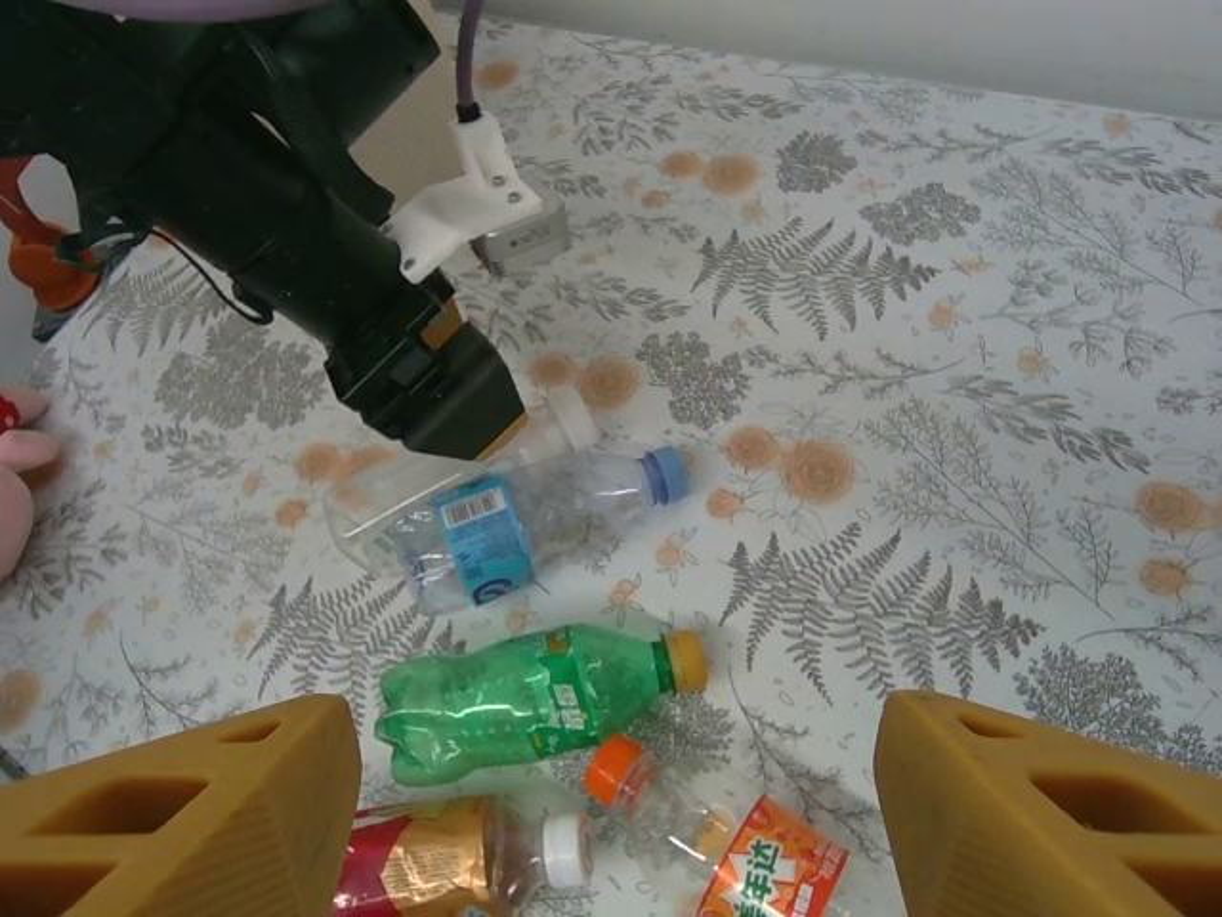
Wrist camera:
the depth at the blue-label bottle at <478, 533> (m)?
0.382
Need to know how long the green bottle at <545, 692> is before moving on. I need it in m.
0.158
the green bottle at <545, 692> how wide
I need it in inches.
2.2
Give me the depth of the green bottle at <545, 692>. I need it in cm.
35.2
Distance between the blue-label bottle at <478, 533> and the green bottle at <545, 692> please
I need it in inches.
3.4
